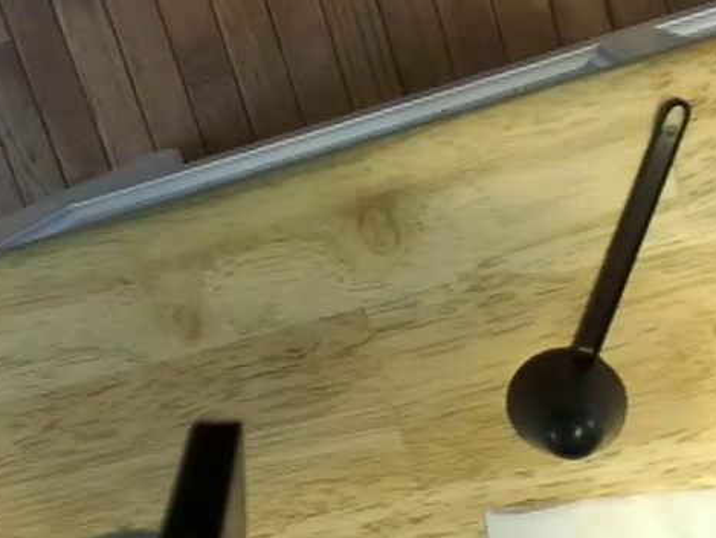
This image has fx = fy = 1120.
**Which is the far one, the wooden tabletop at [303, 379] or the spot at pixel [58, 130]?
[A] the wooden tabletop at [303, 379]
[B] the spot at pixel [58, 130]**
[B] the spot at pixel [58, 130]

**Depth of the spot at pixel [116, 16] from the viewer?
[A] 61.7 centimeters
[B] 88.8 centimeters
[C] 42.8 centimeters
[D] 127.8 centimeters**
[D] 127.8 centimeters

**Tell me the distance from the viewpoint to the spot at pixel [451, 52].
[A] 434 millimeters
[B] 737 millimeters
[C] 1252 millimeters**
[C] 1252 millimeters

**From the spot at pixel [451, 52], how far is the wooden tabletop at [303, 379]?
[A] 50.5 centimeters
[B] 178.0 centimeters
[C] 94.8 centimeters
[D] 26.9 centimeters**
[C] 94.8 centimeters

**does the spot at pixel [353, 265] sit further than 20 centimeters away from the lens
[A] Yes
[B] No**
[A] Yes

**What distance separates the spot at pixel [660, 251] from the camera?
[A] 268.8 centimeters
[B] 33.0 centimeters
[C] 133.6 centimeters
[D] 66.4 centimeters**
[B] 33.0 centimeters

